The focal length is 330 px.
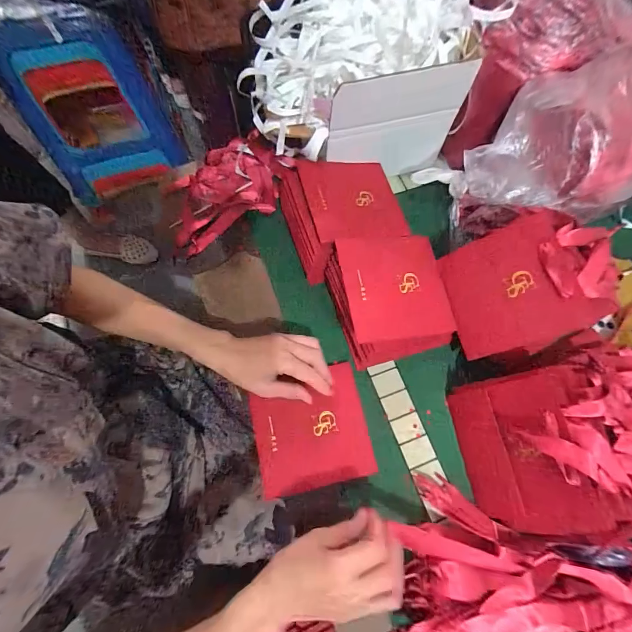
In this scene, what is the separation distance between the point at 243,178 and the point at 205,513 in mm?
529

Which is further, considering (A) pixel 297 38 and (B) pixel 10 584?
(A) pixel 297 38

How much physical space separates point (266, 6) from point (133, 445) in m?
0.580

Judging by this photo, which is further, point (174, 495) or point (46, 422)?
point (174, 495)

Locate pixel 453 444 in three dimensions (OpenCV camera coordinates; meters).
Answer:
(0.175, 0.164, 0.426)

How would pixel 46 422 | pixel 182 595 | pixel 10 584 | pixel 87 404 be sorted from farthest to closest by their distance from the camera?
1. pixel 182 595
2. pixel 87 404
3. pixel 46 422
4. pixel 10 584

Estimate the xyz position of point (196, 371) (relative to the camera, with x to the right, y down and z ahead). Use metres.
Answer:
(-0.195, 0.090, 0.544)

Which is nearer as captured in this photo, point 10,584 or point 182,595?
point 10,584

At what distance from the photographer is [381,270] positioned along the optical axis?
1.414ft

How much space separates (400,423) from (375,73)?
427 mm

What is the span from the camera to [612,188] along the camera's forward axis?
1.288 ft

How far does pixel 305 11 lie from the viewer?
0.387m

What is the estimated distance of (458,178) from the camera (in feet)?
1.780

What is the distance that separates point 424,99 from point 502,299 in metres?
0.276

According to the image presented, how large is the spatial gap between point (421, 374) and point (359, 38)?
41.1 cm

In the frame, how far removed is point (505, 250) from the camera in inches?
16.05

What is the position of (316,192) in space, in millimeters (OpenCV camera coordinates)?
(1, -171, 464)

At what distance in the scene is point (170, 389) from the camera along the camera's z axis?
0.517 metres

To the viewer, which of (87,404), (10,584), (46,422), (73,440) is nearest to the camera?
(10,584)

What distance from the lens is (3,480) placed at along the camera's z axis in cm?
21.9

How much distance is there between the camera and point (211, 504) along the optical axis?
1.683 feet

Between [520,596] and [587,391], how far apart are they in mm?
227

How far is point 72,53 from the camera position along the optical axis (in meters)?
0.709
